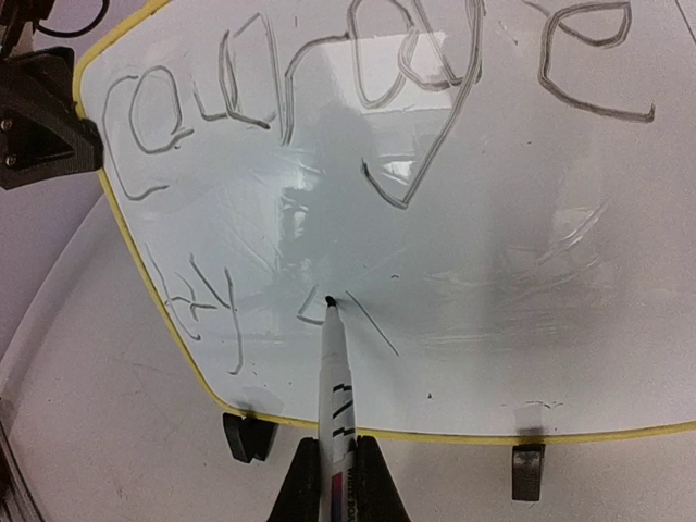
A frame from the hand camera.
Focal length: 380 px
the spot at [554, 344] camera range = 0.12 meters
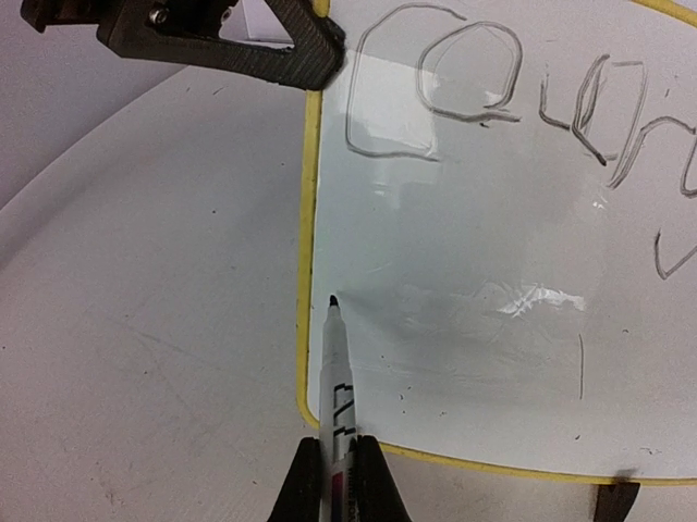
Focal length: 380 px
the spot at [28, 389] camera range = 0.22 meters
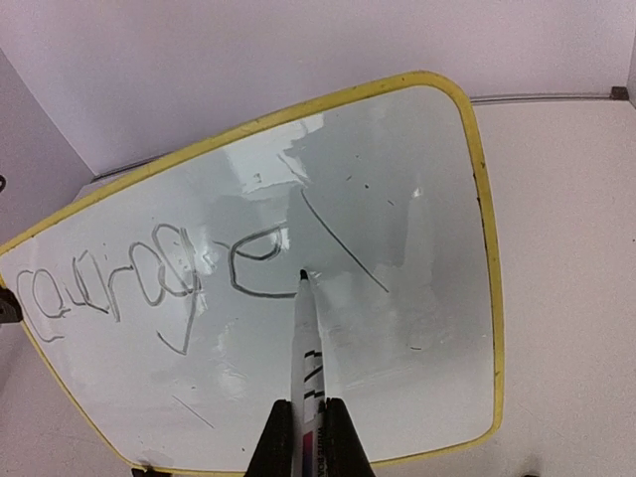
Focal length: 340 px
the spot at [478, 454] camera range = 0.18 meters
